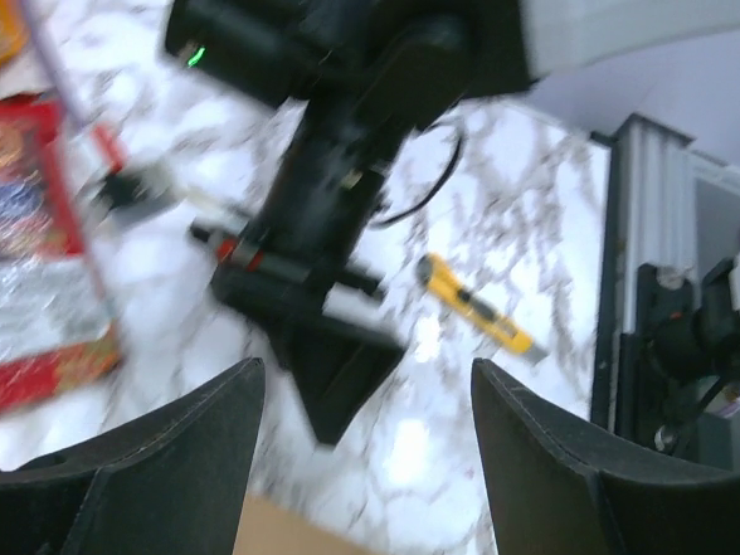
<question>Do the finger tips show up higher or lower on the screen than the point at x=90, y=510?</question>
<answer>higher</answer>
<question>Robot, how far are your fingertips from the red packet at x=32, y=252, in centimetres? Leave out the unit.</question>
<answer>30.8</answer>
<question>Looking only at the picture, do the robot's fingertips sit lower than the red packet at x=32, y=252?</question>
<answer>yes</answer>
